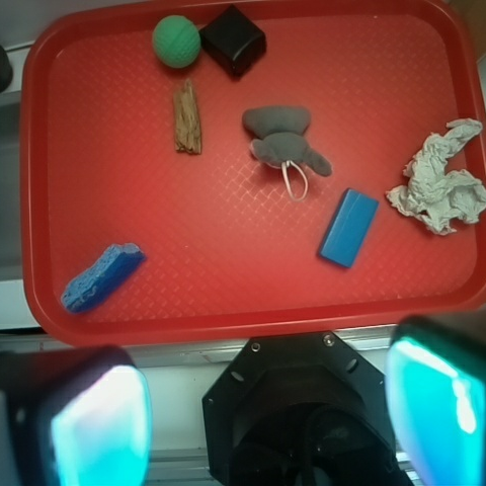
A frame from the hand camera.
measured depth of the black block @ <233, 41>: 27 centimeters
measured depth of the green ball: 26 centimeters
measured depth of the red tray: 28 centimeters
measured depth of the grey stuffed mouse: 25 centimeters
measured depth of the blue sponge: 27 centimeters
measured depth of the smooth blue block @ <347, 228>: 27 centimeters
